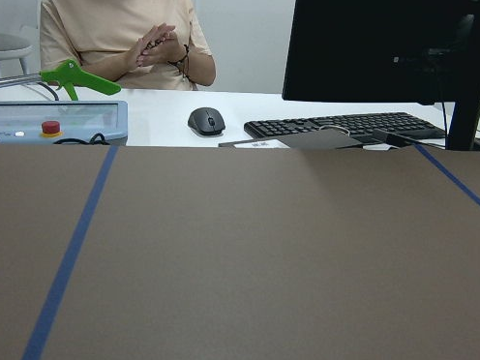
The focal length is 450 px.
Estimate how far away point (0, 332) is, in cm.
26.9
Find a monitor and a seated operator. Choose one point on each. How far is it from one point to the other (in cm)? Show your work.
Monitor: pixel (415, 8), depth: about 67.7 cm
Seated operator: pixel (125, 27), depth: about 132.8 cm
Difference across the image: about 64.3 cm
Depth difference = 132.8 - 67.7 = 65.1 cm
Total distance = sqrt(difference across the image^2 + depth difference^2) = sqrt(64.3^2 + 65.1^2) = 91.5 cm
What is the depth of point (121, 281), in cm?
32.3
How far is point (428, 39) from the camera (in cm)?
70.5
